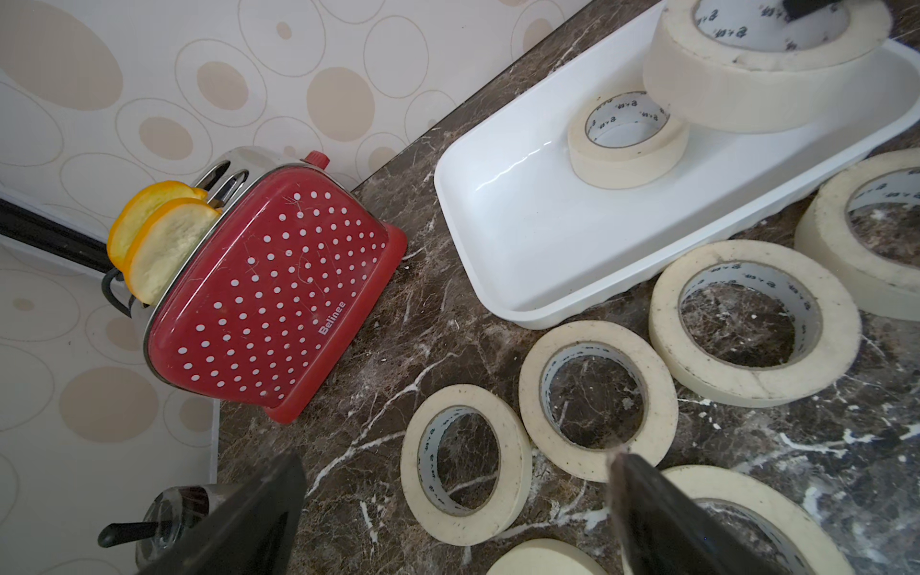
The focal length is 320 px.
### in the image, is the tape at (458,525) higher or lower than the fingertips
Lower

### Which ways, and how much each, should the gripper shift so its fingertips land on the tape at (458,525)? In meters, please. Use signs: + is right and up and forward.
(+0.001, -0.187, +0.087)

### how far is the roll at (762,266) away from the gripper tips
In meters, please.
0.281

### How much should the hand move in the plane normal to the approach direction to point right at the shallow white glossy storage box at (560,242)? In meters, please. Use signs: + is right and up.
(+0.116, -0.033)

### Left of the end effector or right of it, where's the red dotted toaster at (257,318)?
left

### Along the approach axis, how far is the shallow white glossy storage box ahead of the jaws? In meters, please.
0.279

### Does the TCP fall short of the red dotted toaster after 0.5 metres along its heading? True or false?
False

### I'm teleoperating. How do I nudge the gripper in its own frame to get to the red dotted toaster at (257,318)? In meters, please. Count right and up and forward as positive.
(-0.202, -0.086, +0.216)

